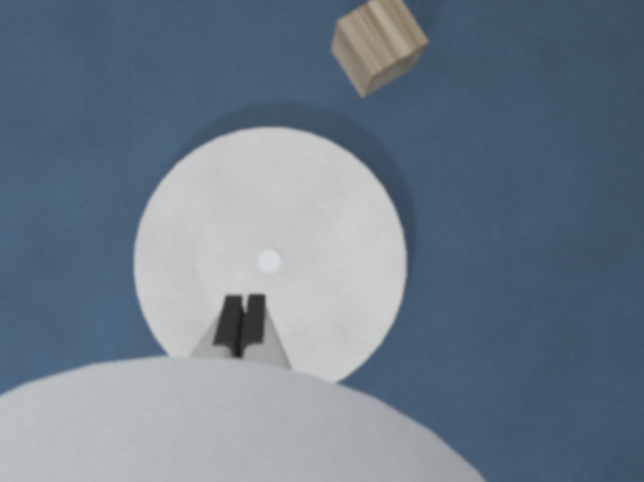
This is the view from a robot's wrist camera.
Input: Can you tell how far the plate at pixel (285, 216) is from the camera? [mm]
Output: 402
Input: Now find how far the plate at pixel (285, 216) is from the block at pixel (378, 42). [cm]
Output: 14.5
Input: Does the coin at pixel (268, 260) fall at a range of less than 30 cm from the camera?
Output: no
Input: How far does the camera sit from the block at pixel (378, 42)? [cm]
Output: 37.1
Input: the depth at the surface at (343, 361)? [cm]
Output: 38.2
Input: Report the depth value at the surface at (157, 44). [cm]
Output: 40.7
